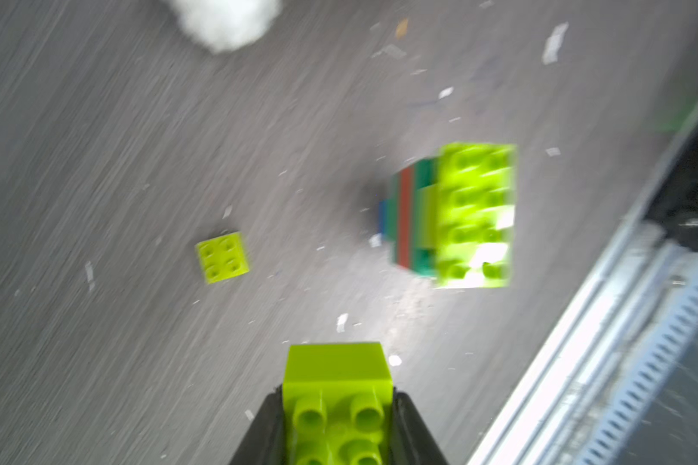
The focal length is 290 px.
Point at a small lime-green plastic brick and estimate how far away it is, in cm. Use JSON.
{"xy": [222, 256], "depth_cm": 22.8}
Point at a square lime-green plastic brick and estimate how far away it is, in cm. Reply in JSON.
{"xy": [337, 389], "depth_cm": 7.6}
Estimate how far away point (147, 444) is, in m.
0.251
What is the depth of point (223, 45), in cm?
20.2
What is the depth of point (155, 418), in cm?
25.0
